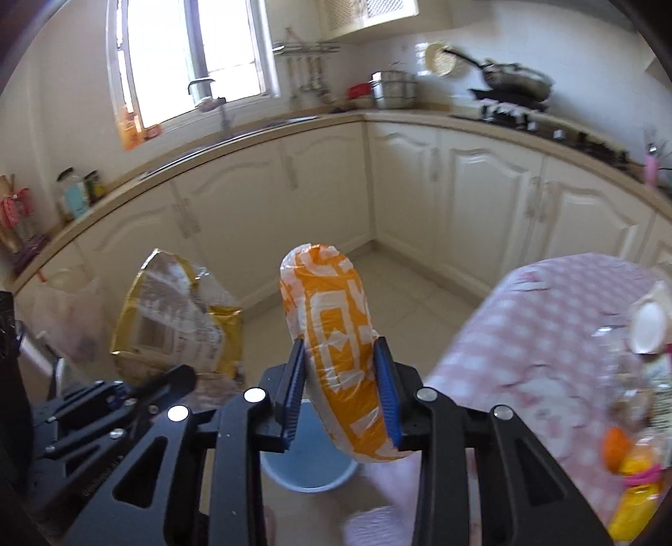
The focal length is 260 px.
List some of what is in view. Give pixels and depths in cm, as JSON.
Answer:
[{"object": "counter", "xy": [458, 122], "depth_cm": 68.9}, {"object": "orange-and-white bag", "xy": [336, 336], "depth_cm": 11.3}]

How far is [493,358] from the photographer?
0.158 metres

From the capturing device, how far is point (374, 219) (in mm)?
1366

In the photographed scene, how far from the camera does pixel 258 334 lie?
1117 millimetres

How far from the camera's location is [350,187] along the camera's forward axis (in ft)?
3.870

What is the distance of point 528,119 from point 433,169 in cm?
49.1

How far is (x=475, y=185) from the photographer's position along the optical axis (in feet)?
2.572

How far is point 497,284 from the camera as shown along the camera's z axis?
2.975 feet

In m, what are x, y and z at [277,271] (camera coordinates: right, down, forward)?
(-0.279, -0.045, 1.160)

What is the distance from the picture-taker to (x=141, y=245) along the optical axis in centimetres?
71.2

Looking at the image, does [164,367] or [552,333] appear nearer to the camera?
[164,367]

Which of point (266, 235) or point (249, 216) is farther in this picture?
point (266, 235)

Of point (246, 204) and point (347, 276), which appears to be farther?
point (246, 204)

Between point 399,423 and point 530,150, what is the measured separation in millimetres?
852

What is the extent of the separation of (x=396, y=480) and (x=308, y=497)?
0.714m

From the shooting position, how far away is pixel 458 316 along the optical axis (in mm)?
1055

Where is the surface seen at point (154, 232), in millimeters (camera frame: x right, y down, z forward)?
(-644, -169, 727)

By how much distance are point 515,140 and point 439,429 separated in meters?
0.855
